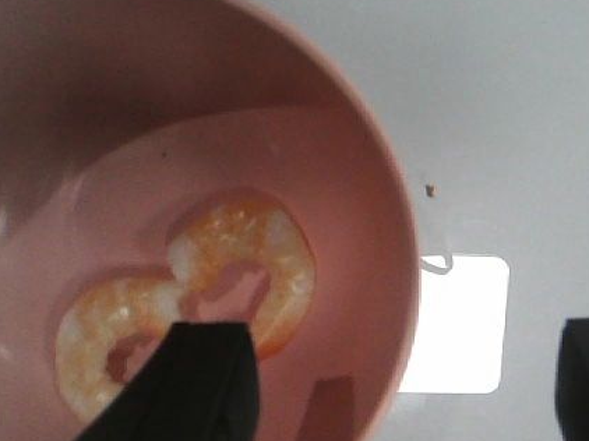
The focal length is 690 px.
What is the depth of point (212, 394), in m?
0.09
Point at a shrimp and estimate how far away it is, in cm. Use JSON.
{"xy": [119, 310], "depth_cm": 19.2}
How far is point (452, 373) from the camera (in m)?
0.22
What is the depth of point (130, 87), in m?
0.18
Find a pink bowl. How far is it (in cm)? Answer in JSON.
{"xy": [124, 94], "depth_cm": 18.4}
